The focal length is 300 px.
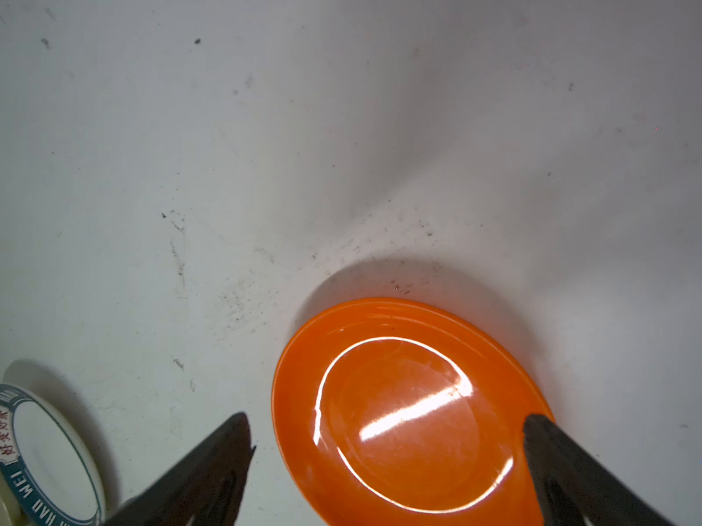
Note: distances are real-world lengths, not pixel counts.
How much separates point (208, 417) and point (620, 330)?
10.28 inches

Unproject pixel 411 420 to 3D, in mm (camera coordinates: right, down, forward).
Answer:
(33, 78, 154)

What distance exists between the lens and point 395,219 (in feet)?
0.47

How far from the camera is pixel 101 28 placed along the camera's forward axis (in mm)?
194

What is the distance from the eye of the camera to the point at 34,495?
0.37m

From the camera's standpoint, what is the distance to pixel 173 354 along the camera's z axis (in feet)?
0.77

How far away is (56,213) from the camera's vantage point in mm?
253

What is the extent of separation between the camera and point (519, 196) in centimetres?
11.7

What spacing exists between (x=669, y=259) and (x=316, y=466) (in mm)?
200

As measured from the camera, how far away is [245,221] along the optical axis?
179mm

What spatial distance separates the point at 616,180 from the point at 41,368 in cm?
46.7

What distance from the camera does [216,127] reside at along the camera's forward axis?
0.17m

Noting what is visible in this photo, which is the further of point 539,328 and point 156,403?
point 156,403

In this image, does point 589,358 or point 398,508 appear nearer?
point 589,358

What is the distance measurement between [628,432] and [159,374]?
29.6cm

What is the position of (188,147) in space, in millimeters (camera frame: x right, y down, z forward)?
(-94, -63, 185)

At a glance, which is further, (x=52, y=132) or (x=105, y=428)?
(x=105, y=428)
